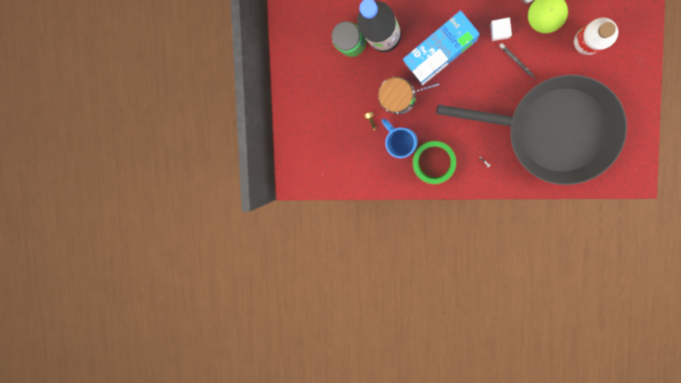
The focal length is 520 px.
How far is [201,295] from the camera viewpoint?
7.532 feet

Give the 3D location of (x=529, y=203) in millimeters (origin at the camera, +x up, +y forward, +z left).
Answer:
(-45, 1994, -720)

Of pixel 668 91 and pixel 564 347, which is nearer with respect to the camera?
pixel 668 91

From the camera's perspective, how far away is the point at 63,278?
7.927 feet

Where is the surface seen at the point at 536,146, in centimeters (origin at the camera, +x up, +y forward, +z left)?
(10.4, 119.9, -45.0)

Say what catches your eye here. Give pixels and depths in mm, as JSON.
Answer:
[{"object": "box", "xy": [441, 48], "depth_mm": 1122}, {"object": "jar", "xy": [348, 39], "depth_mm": 1155}, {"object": "pan", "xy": [562, 128], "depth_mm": 1184}]

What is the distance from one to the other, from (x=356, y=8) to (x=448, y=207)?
1.028 meters

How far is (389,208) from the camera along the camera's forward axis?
209.6 centimetres

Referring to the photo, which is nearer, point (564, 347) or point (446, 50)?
point (446, 50)

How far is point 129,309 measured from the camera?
2371 mm

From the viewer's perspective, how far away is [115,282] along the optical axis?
7.770ft

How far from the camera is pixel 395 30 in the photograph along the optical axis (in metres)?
1.100

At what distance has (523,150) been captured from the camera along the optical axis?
1.199 meters

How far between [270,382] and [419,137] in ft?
4.909

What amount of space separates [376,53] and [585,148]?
0.525 metres

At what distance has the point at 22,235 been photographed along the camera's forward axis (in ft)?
7.971

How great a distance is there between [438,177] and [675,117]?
1.176 metres

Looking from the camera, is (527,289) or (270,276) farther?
(270,276)
